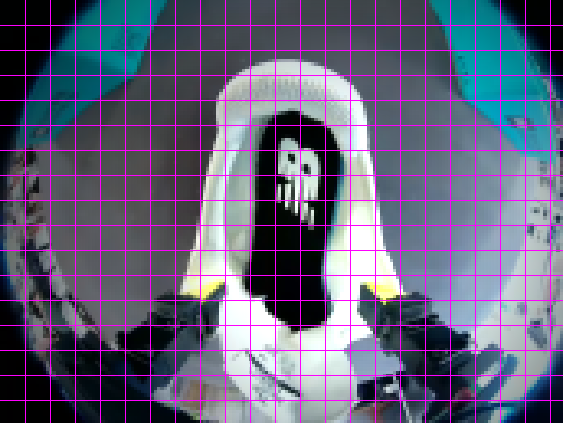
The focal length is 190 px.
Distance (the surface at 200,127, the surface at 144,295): 25.9 centimetres.
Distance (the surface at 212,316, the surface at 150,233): 15.4 centimetres.
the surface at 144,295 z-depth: 19.9 centimetres.
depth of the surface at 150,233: 16.8 centimetres.
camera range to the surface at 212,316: 8.2 centimetres.
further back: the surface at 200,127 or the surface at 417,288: The surface at 417,288.
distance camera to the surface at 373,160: 15.8 centimetres.
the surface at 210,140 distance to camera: 14.4 centimetres.
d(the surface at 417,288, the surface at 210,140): 32.1 centimetres.
